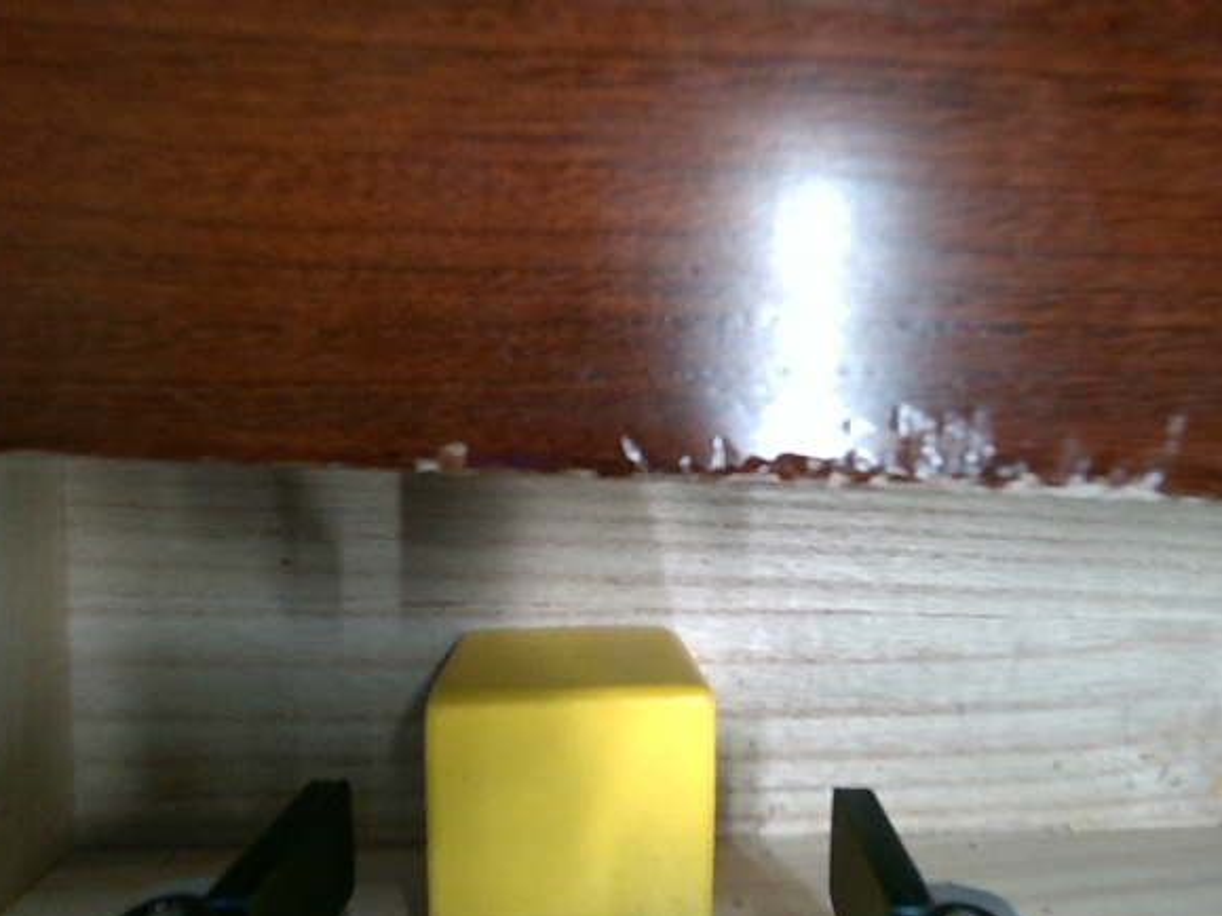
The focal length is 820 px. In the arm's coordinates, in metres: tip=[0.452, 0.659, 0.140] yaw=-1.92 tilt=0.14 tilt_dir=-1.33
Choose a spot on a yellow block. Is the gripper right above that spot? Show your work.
Yellow block: pixel (570, 792)
Where the gripper would land: (599, 807)
Offset right in the image ~ -0.006 m
Offset up in the image ~ 0.013 m
Image right, in the arm's axes = (cos(yaw), sin(yaw)) = (cos(-1.92), sin(-1.92)) = (-0.342, -0.940)
Image up, in the arm's axes = (-sin(yaw), cos(yaw)) = (0.940, -0.342)
Move = offset right * image right + offset up * image up = -0.006 * (-0.342, -0.940) + 0.013 * (0.940, -0.342) = (0.014, 0.001) m
New position = tip + move = (0.452, 0.659) + (0.014, 0.001) = (0.466, 0.660) m
Length of the move = sqrt(0.014**2 + 0.001**2) = 0.014 m
Lined up (within 0.02 m)? 0.014 < 0.02, so yes
